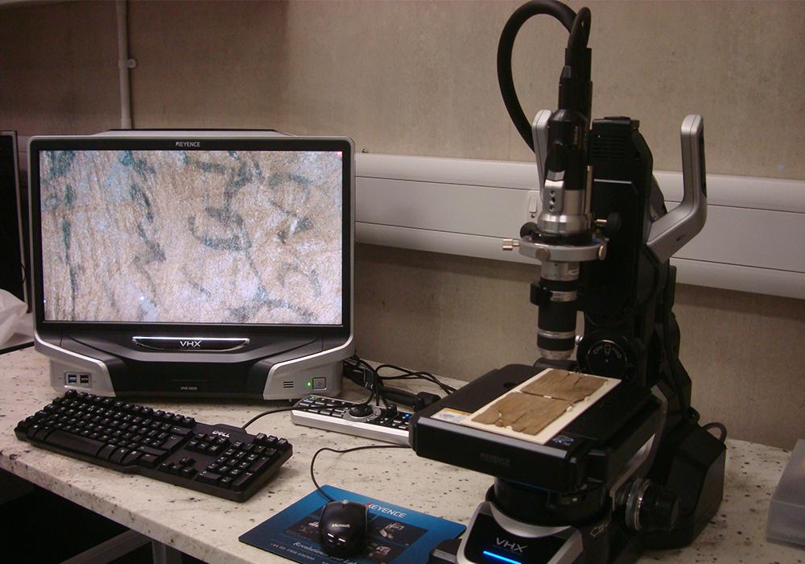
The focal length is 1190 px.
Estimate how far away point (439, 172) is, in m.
2.123
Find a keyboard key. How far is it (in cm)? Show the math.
Position in the image: (74, 442)
Endpoints: (47, 437), (100, 449)
Apparent size = √((100 - 47)² + (449 - 437)²) = 54 px
True size ≈ 8.2 cm
Distance = focal length × true size / apparent size = 1190 × 8.2 / 54 = 180.7 cm
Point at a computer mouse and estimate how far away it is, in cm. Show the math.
Position in the image: (342, 528)
Endpoints: (336, 555), (348, 501)
Apparent size = √((348 - 336)² + (555 - 501)²) = 55 px
True size ≈ 7.3 cm
Distance = focal length × true size / apparent size = 1190 × 7.3 / 55 = 157.9 cm
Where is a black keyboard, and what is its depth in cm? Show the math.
Position in the image: (156, 443)
Endpoints: (21, 421), (277, 470)
Apparent size = √((277 - 21)² + (470 - 421)²) = 261 px
True size ≈ 39.6 cm
Distance = focal length × true size / apparent size = 1190 × 39.6 / 261 = 180.6 cm
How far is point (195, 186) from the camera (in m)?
2.041
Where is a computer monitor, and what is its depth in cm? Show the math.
Position in the image: (193, 262)
Endpoints: (34, 252), (350, 271)
Apparent size = √((350 - 34)² + (271 - 252)²) = 317 px
True size ≈ 54.3 cm
Distance = focal length × true size / apparent size = 1190 × 54.3 / 317 = 203.8 cm
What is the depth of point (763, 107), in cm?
185.7
